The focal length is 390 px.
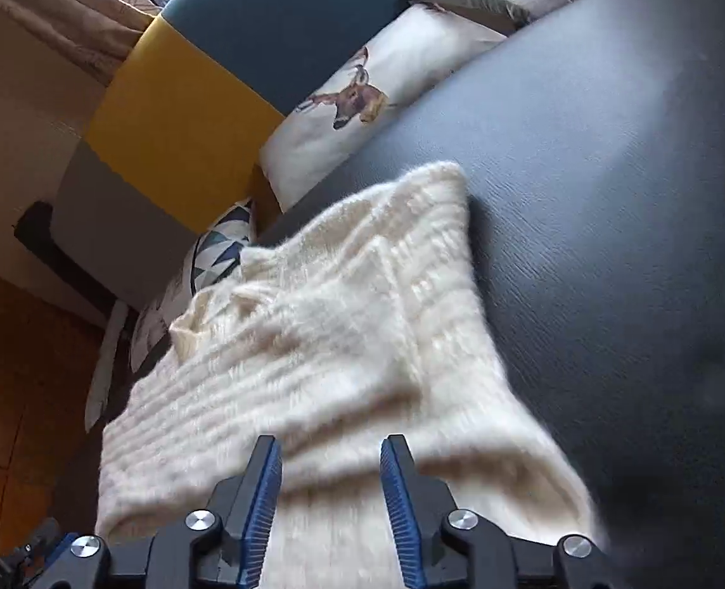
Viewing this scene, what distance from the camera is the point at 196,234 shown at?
93.0cm

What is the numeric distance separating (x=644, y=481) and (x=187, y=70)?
938mm

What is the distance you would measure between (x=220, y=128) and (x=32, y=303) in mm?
1220

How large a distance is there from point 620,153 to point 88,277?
1.321m

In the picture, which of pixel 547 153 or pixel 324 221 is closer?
pixel 547 153

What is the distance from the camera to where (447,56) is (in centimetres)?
52.4

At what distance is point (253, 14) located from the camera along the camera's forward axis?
635 mm

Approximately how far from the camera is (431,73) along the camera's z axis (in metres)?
0.535

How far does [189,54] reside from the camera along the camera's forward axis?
66.7cm

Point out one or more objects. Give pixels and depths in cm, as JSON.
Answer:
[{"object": "black seat", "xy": [656, 215], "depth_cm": 14.2}]

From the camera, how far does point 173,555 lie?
55mm

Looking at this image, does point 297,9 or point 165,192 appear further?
point 165,192

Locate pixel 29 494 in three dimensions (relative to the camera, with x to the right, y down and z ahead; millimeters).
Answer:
(-1103, 631, 804)

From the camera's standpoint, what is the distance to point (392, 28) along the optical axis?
0.604 meters

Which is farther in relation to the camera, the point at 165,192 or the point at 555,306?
the point at 165,192

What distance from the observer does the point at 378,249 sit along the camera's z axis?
21.7 cm

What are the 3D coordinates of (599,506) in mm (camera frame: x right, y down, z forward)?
(89, 74, 108)

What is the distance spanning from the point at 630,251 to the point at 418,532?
0.152m
